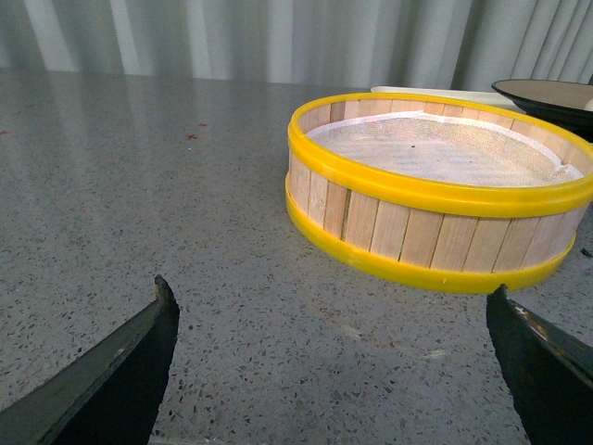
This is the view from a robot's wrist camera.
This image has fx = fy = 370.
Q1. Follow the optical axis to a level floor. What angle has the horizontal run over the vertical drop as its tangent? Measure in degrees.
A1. 59°

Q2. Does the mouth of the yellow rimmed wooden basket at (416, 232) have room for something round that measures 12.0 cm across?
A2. yes

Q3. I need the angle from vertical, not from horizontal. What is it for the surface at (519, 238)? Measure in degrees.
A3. 0°

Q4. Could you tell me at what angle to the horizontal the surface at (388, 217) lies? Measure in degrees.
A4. 87°

